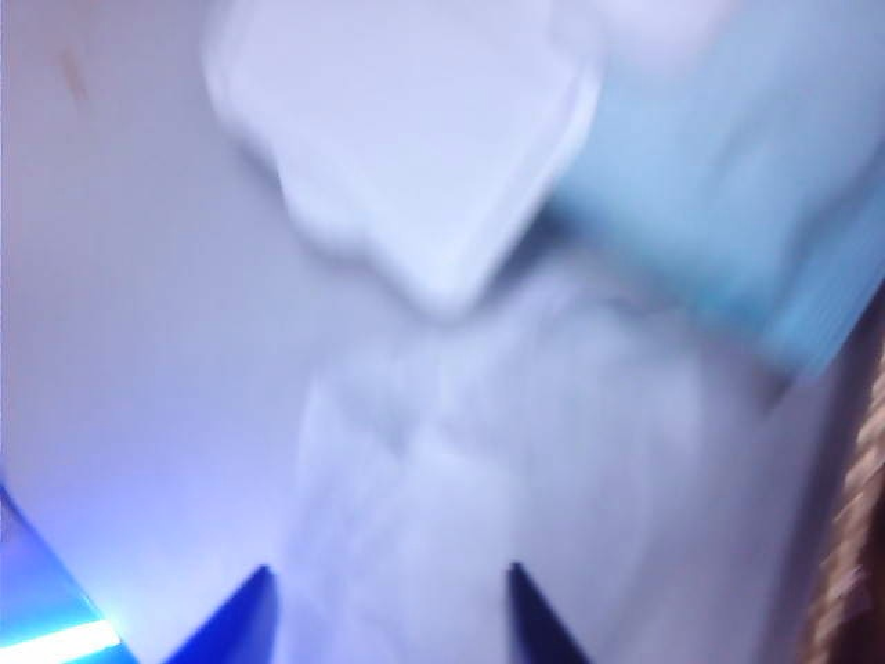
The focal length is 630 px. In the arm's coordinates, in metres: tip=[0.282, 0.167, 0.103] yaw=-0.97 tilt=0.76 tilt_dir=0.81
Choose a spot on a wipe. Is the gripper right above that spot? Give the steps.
Wipe: pixel (457, 457)
Going straight down, the gripper lands at: (474, 520)
Error right in the picture ≈ -0.005 m
Error up in the picture ≈ 0.017 m
Picture right, in the arm's axes = (cos(yaw), sin(yaw)) = (cos(-0.97), sin(-0.97)) = (0.565, -0.825)
Picture up, in the arm's axes = (-sin(yaw), cos(yaw)) = (0.825, 0.565)
Move = error right × picture right + error up × picture up = -0.005 × (0.565, -0.825) + 0.017 × (0.825, 0.565) = (0.011, 0.014) m
Goal = tip + move = (0.282, 0.167) + (0.011, 0.014) = (0.293, 0.181) m
Distance to move = √(0.011² + 0.014²) = 0.018 m
Lined up (within 0.02 m)? 0.018 < 0.02, so yes
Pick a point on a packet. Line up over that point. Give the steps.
Packet: pixel (721, 206)
Going straight down, the gripper lands at: (474, 520)
Error right in the picture ≈ 0.057 m
Error up in the picture ≈ 0.069 m
Picture right, in the arm's axes = (cos(yaw), sin(yaw)) = (cos(-0.97), sin(-0.97)) = (0.565, -0.825)
Picture up, in the arm's axes = (-sin(yaw), cos(yaw)) = (0.825, 0.565)
Move = error right × picture right + error up × picture up = 0.057 × (0.565, -0.825) + 0.069 × (0.825, 0.565) = (0.089, -0.008) m
Goal = tip + move = (0.282, 0.167) + (0.089, -0.008) = (0.371, 0.159) m
Distance to move = √(0.089² + (-0.008)²) = 0.089 m
Already lined up (within 0.02 m)? 0.089 ≥ 0.02, so no
